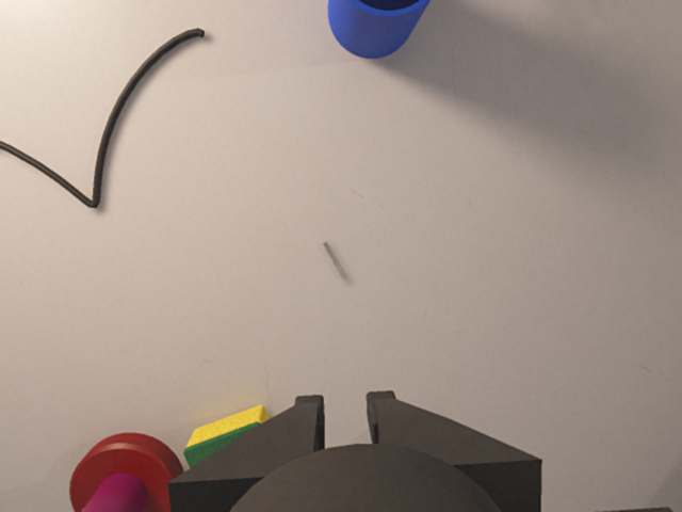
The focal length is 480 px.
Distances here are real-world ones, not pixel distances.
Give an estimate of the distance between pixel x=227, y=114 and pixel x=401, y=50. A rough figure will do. They're about 14 centimetres apart.
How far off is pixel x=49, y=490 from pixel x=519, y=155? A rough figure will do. Approximately 48 centimetres.
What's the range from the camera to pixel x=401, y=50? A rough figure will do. Maybe 37 centimetres.
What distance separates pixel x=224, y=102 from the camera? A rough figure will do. That's 37 centimetres.
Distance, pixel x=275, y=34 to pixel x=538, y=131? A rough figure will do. That's roughly 22 centimetres.
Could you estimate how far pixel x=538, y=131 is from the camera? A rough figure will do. 39 centimetres.
